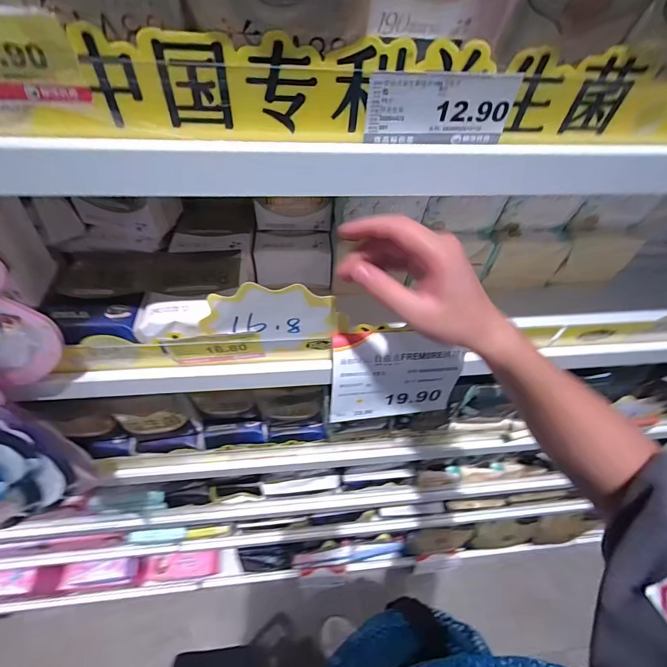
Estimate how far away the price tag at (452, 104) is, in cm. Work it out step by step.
Edges: (367, 108), (512, 108)
Real span ~ 8.7 cm
Apparent span = 512 - 367 = 145 px
Focal length ~ 360 px
Distance = focal length * real span / apparent span = 360 * 8.7 / 145 = 21.6 cm
